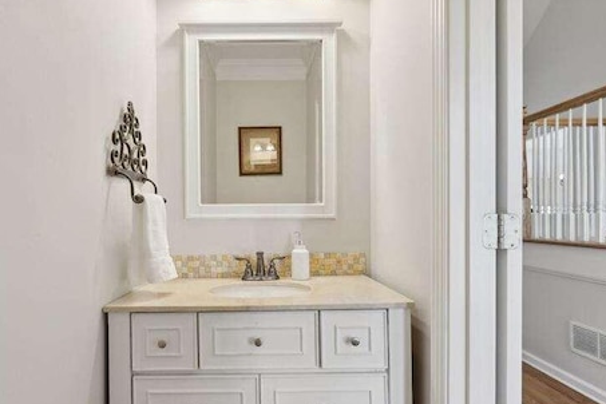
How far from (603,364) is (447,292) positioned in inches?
68.2

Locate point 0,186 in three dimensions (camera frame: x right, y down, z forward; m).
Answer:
(-0.58, -0.03, 0.61)

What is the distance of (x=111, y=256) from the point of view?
1112 millimetres

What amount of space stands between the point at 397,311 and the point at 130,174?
104cm

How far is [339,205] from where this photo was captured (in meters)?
1.71

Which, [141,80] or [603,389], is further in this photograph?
[603,389]

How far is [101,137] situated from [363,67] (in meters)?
1.23

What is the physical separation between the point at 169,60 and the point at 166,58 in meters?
0.02

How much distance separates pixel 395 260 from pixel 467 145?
1.74ft

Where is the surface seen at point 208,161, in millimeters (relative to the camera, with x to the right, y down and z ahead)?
(-464, -192, 1662)

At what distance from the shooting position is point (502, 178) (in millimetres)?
1047

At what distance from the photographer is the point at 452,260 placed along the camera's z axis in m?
1.02

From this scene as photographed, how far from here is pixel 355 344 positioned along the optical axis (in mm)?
1089

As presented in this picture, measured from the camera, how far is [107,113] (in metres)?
1.11

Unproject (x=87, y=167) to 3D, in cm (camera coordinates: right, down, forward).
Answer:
(-63, -10, 97)

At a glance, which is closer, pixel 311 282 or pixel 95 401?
pixel 95 401

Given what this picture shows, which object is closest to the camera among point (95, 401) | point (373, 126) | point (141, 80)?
point (95, 401)

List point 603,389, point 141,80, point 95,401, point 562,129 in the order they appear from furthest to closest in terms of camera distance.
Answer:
point 562,129
point 603,389
point 141,80
point 95,401

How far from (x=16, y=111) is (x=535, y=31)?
4.27 metres

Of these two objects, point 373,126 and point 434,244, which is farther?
point 373,126

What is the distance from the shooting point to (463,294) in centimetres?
101

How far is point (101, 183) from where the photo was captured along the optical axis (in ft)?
3.45

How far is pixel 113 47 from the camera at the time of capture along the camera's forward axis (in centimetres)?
117
